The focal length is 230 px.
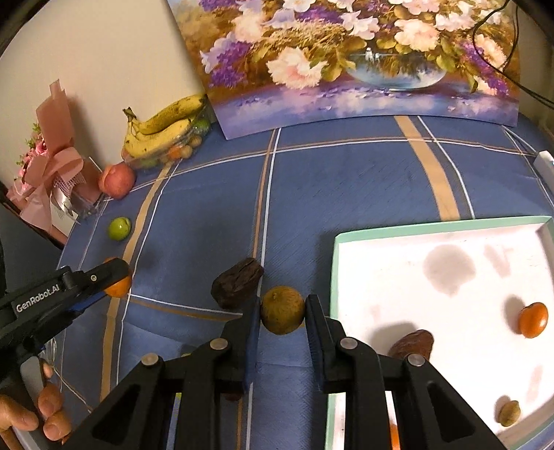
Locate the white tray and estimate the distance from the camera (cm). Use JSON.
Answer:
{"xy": [334, 285], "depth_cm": 16.6}

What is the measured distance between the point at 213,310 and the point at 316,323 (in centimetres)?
15.8

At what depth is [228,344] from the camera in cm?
7.2

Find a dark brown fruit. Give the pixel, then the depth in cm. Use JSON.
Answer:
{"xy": [237, 286], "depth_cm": 19.3}

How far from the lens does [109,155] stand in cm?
49.5

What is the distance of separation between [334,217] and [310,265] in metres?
0.056

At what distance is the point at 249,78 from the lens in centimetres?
29.7

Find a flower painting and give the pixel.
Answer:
(354, 53)

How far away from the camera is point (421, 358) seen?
0.057m

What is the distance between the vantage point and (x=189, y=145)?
386 mm

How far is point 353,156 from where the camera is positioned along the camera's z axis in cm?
26.7

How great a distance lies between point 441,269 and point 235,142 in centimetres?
35.1

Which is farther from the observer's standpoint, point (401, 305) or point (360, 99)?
point (360, 99)

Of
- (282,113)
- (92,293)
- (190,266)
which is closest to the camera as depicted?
(92,293)

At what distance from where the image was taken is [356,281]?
18.6 centimetres

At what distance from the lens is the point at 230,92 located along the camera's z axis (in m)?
0.316

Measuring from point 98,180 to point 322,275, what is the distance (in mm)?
566

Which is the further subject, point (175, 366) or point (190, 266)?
point (190, 266)

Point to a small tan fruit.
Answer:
(508, 413)

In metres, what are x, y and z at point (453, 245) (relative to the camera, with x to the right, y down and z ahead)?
(0.172, 0.016, 0.170)

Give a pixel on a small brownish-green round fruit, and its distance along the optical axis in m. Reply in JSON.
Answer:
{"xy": [283, 310], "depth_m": 0.107}

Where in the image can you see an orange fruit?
[532, 318]

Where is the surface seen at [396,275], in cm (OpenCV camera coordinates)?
(10.6, 4.3, 17.7)
